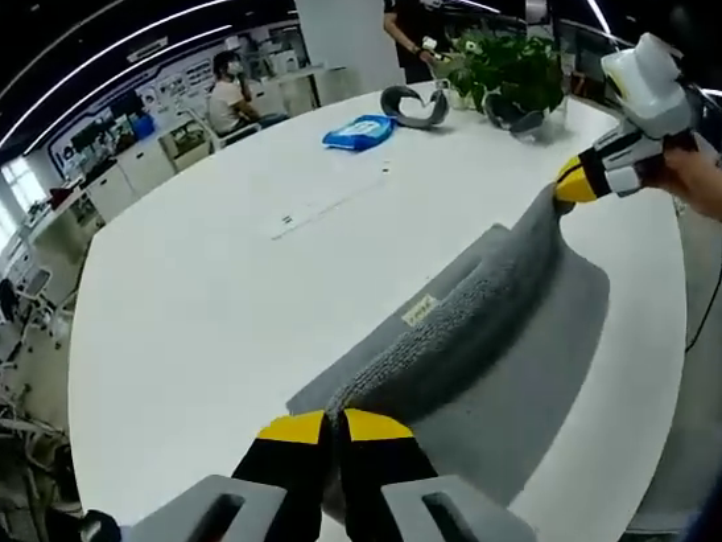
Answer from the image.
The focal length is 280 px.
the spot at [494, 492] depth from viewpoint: 0.140 meters
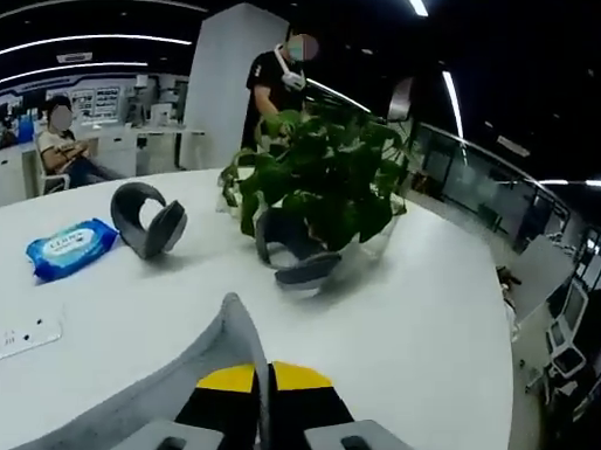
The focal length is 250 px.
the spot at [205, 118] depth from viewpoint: 2.795 meters
